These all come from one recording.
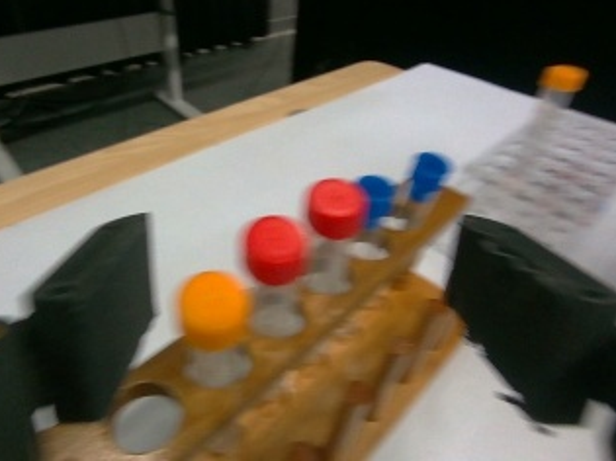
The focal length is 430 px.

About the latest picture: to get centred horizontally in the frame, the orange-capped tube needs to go right.
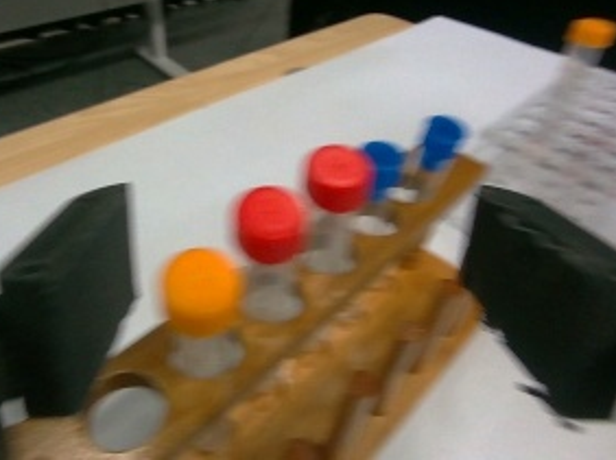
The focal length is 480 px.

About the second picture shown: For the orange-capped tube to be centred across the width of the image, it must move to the right.
